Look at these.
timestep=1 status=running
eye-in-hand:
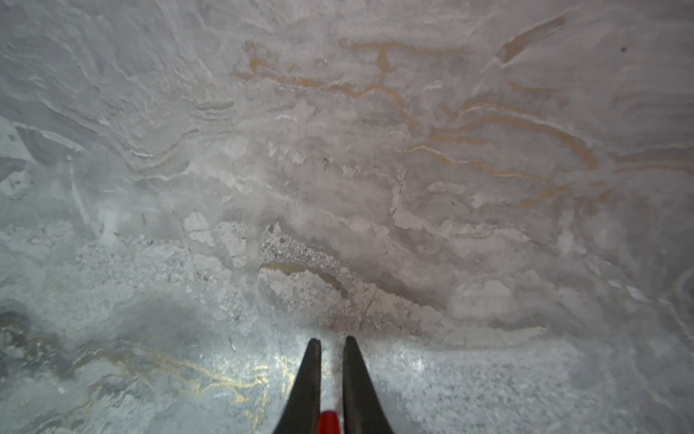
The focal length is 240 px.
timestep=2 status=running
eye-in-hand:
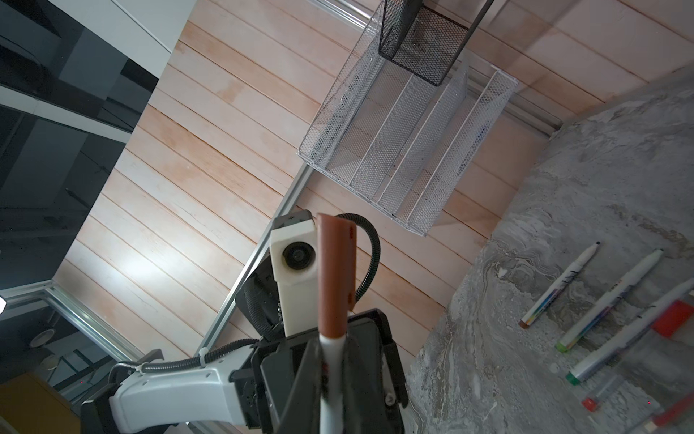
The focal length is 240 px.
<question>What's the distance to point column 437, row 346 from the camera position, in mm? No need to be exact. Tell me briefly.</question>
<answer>Estimated at 497 millimetres.</answer>
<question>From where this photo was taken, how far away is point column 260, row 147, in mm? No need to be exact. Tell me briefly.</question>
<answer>About 652 millimetres from the camera.</answer>
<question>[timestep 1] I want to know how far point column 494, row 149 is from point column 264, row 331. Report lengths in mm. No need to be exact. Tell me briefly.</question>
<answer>About 119 millimetres.</answer>
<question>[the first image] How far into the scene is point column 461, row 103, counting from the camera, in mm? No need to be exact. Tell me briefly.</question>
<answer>About 91 millimetres from the camera.</answer>
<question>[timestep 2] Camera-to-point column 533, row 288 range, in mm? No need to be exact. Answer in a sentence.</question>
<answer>It's about 349 millimetres away.</answer>
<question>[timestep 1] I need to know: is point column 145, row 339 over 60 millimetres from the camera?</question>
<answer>yes</answer>
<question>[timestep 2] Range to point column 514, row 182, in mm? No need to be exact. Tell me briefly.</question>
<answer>Around 561 millimetres.</answer>
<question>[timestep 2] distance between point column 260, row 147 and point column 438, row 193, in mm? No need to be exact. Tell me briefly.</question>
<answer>Just about 462 millimetres.</answer>
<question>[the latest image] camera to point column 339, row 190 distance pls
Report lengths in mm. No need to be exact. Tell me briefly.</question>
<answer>Somewhere near 625 millimetres.</answer>
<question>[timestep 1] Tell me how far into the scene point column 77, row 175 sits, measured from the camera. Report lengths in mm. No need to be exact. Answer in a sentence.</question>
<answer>The camera is 116 millimetres from point column 77, row 175.</answer>
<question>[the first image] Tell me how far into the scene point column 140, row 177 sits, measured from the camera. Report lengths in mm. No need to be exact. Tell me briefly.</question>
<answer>Somewhere near 112 millimetres.</answer>
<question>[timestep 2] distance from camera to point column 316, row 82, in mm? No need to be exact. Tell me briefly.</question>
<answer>Roughly 634 millimetres from the viewpoint.</answer>
